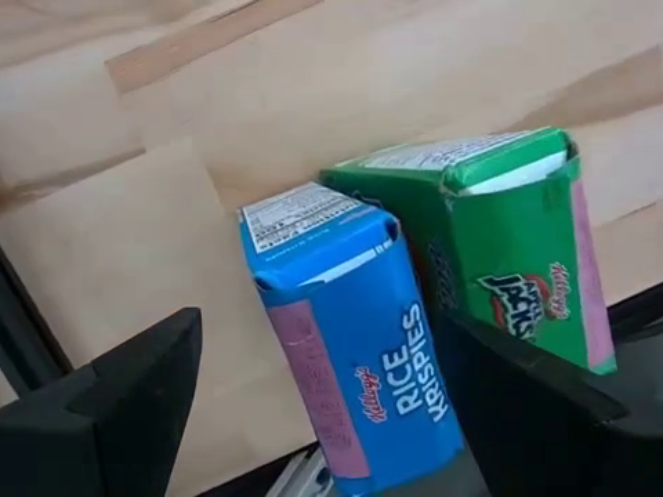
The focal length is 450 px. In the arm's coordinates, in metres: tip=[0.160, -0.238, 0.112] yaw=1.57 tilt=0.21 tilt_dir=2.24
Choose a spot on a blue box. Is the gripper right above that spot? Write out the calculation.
Blue box: at (351, 332)
Where the gripper would land: (324, 330)
Error right in the image ≈ 0.006 m
Error up in the image ≈ 0.001 m
Image right, in the arm's axes = (cos(yaw), sin(yaw)) = (cos(1.57), sin(1.57)) = (0.001, 1.000)
Image up, in the arm's axes = (-sin(yaw), cos(yaw)) = (-1.000, 0.001)
Move = error right * image right + error up * image up = 0.006 * (0.001, 1.000) + 0.001 * (-1.000, 0.001) = (-0.001, 0.006) m
New position = tip + move = (0.160, -0.238) + (-0.001, 0.006) = (0.159, -0.232) m
Length of the move = sqrt((-0.001)^2 + 0.006^2) = 0.006 m
Lined up (within 0.02 m)? 0.006 < 0.02, so yes
